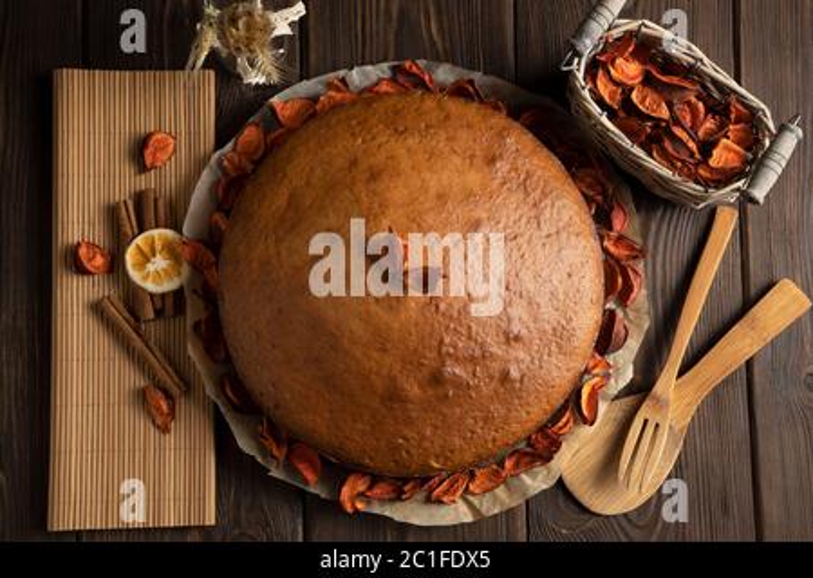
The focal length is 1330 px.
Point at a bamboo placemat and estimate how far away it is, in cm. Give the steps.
Location: (85, 342)
Opposite edges: (121, 74), (121, 526)
Size in the image = 526 - 74 = 452 px
Actual size ≈ 41.0 cm
Distance = focal length * actual size / size in the image = 1330 * 41.0 / 452 = 120.6 cm
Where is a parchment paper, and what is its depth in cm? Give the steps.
Location: (336, 474)
Opposite edges: (373, 65), (438, 524)
Size in the image = sqrt((438 - 373)^2 + (524 - 65)^2) = 464 px
Actual size ≈ 41.4 cm
Distance = focal length * actual size / size in the image = 1330 * 41.4 / 464 = 118.7 cm
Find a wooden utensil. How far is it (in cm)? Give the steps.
Location: (662, 391)
Opposite edges: (629, 484), (730, 206)
Size in the image = sqrt((730 - 629)^2 + (484 - 206)^2) = 296 px
Actual size ≈ 27.0 cm
Distance = focal length * actual size / size in the image = 1330 * 27.0 / 296 = 121.3 cm
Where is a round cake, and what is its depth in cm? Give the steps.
Location: (411, 342)
Opposite edges: (345, 461), (476, 103)
Size in the image = sqrt((476 - 345)^2 + (461 - 103)^2) = 381 px
Actual size ≈ 32.2 cm
Distance = focal length * actual size / size in the image = 1330 * 32.2 / 381 = 112.4 cm
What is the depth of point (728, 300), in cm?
125.6
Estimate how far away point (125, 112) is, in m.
1.23
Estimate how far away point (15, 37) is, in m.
1.25
